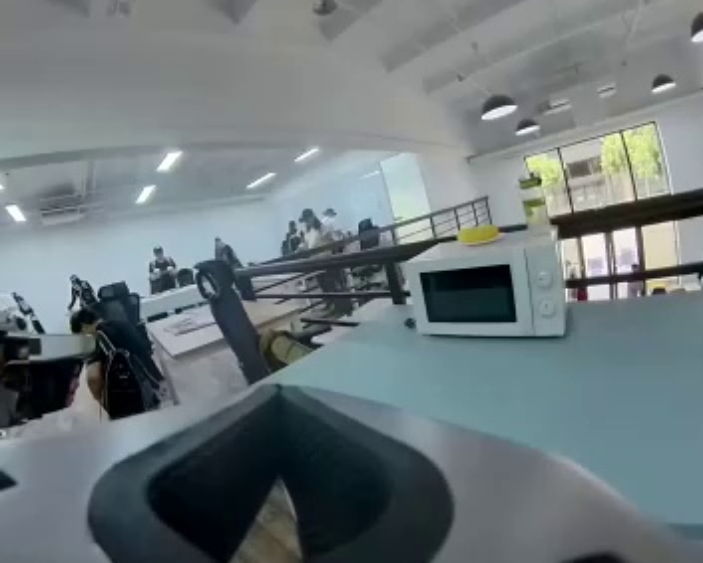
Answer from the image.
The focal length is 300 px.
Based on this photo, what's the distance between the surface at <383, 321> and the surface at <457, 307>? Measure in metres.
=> About 0.406 m
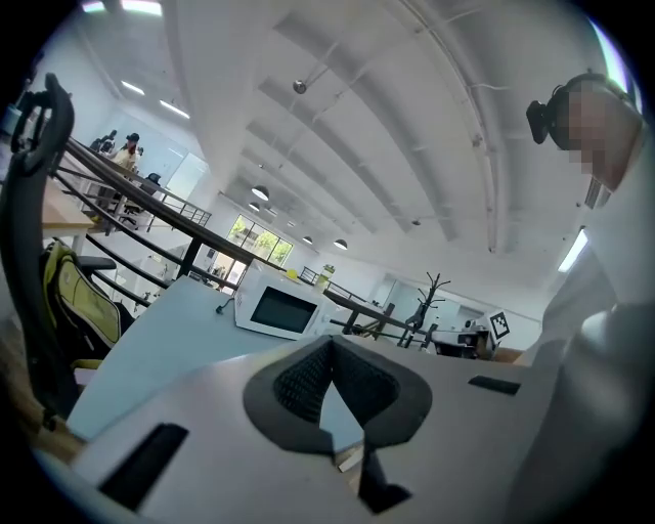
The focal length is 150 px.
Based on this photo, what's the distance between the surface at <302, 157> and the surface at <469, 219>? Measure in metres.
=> About 4.544 m
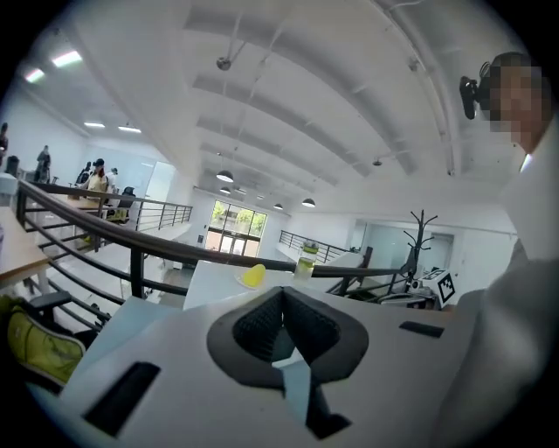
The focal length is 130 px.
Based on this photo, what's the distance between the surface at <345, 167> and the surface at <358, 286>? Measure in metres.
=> About 3.791 m
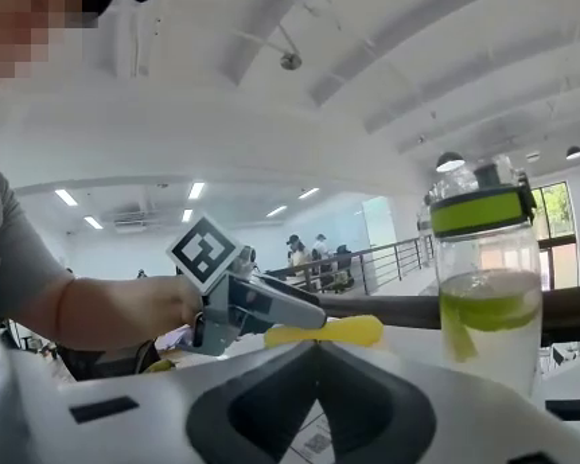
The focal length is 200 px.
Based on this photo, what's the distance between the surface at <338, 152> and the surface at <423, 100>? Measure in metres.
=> About 1.923 m
